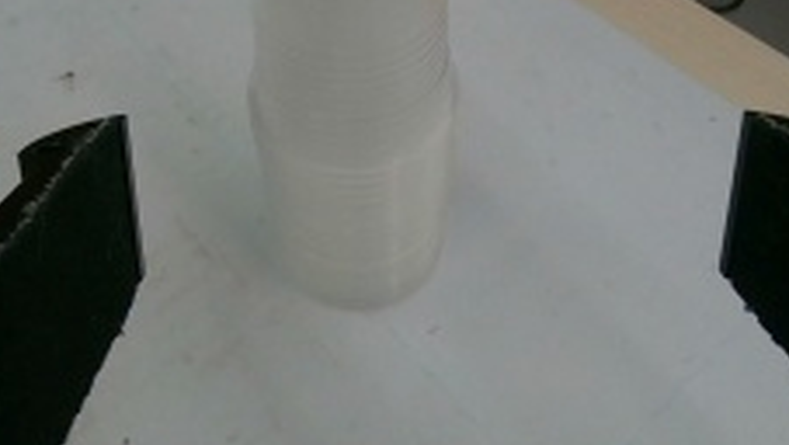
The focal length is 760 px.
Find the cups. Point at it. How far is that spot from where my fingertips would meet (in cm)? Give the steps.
Where the fingertips would meet: at (409, 179), depth ≈ 11.2 cm
Cups: at (349, 53), depth ≈ 20.2 cm
Ahead = object depth − fingertip depth = 20.2 − 11.2 = 9.0 cm
Right of the fingertips ≈ -0.9 cm
Down from the fingertips ≈ -2.7 cm
Total distance = √(ahead² + right² + down²) = √(9.0² + (-0.9)² + (-2.7)²) = 9.4 cm
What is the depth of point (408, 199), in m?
0.249
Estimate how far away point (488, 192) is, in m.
0.329
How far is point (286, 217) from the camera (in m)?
0.267
